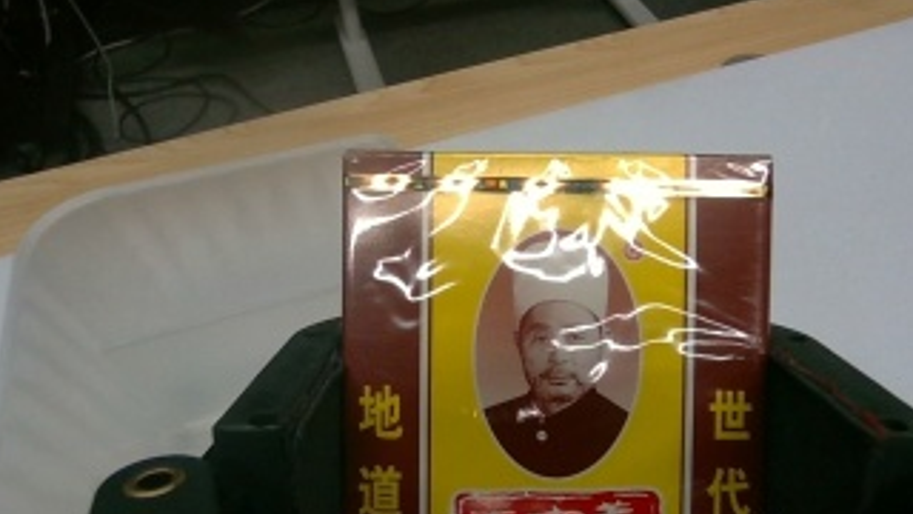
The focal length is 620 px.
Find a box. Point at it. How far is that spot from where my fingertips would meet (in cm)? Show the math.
Where the fingertips would meet: pixel (538, 367), depth ~ 11.4 cm
Box: pixel (554, 278), depth ~ 7.6 cm
Forward = object depth - fingertip depth = 7.6 - 11.4 = -3.8 cm
Right of the fingertips ~ -0.1 cm
Down from the fingertips ~ -1.3 cm
Total distance = sqrt(forward**2 + right**2 + down**2) = sqrt((-3.8)**2 + (-0.1)**2 + (-1.3)**2) = 4.0 cm
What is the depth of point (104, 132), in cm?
133.1
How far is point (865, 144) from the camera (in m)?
0.350
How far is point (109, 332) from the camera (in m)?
0.215
